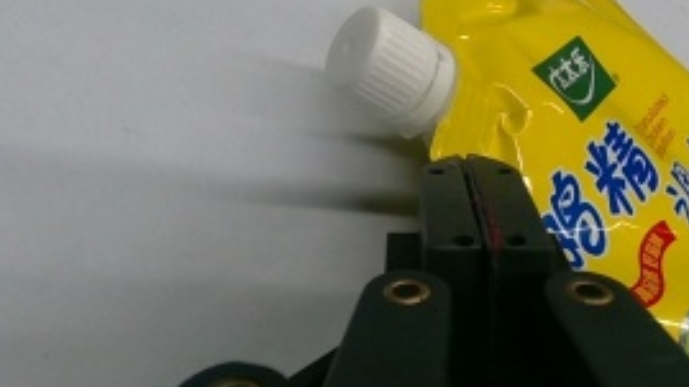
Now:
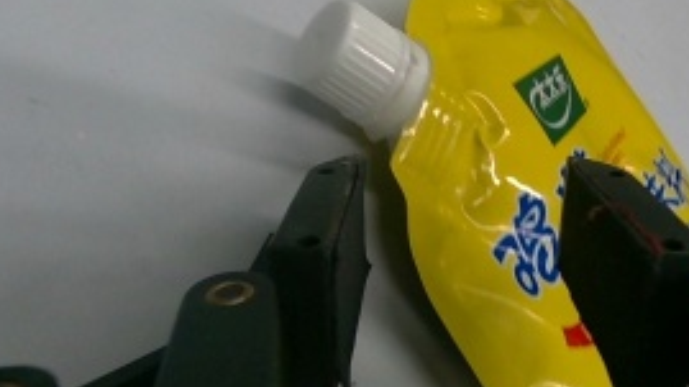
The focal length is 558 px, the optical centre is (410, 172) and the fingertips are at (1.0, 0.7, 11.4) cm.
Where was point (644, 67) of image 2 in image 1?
out of view
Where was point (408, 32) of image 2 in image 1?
[428, 33]
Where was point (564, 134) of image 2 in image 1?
[592, 110]
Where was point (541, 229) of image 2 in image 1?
[578, 205]
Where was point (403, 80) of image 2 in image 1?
[433, 77]
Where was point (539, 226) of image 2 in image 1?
[575, 203]
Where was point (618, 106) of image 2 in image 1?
[656, 75]
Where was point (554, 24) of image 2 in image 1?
[574, 7]
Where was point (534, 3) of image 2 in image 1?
out of view
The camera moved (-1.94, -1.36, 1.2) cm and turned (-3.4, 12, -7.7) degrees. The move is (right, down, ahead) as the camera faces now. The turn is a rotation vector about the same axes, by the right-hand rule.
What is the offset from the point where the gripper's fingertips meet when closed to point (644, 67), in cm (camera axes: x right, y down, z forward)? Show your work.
Same point in image 1: out of view, so can't triangulate
Depth by eye ≈ 27.3 cm
Right of the camera = (x - centre x) * depth / focal length = (644 - 410) * 27.3 / 558 = 11.4 cm
Down from the camera = (y - centre y) * depth / focal length = (67 - 172) * 27.3 / 558 = -5.1 cm
Offset = (right, down, depth) - fingertips = (11.4, -5.1, 27.3) - (1.0, 0.7, 11.4) = (10.4, -5.8, 15.9) cm
If I closed now, would that point be between the fingertips? no
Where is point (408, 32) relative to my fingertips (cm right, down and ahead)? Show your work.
Same point in image 1: (428, 33)
Lens distortion: small
Corrected for the turn = (428, 33) rotated by (3.4, -12, 7.7) degrees = (331, -9)
Shift in x = 331 - 408 = -77 px
Pixels from centre = 331 - 410 = -79 px
Depth = (focal length * move right - pixels from centre * move ahead) / shift = (558 * (-1.94) - (-79) * 1.2) / (-77) = (-1082.52 - (-94.8)) / (-77) = -987.72 / (-77) = 12.8 cm
Right of the camera = (x - centre x) * depth / focal length = (408 - 410) * 12.8 / 558 = 0.0 cm
Down from the camera = (y - centre y) * depth / focal length = (32 - 172) * 12.8 / 558 = -3.2 cm
Offset = (right, down, depth) - fingertips = (0.0, -3.2, 12.8) - (1.0, 0.7, 11.4) = (-1.0, -3.9, 1.4) cm
If I closed now, would that point be between the fingertips? no
